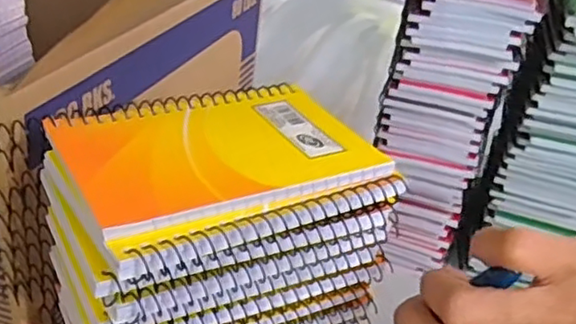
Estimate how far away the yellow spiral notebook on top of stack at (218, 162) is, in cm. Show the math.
Edges: (74, 186), (368, 141)
Real size ≈ 12.8 cm
Size in pixels = √((368 - 74)² + (186 - 141)²) = 297 px
Focal length ≈ 630 px
Depth = focal length · real size / size in pixels = 630 · 12.8 / 297 = 27.2 cm
